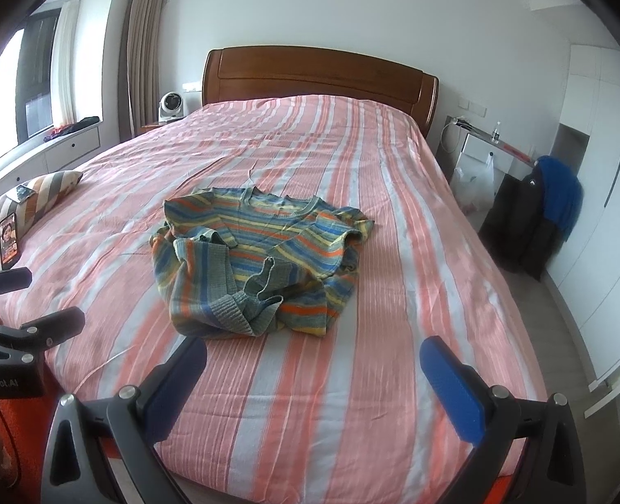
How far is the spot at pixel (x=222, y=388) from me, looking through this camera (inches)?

8.8 inches.

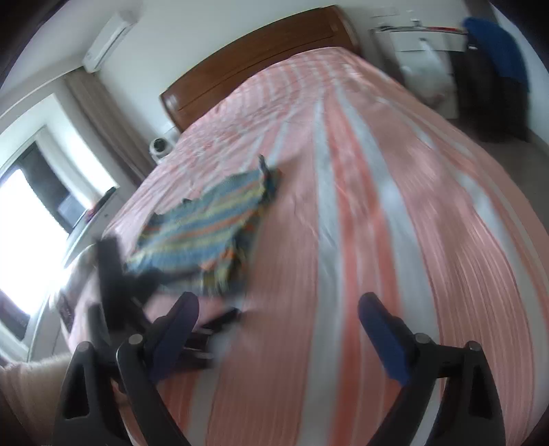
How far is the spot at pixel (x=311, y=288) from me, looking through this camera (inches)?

8.0 inches.

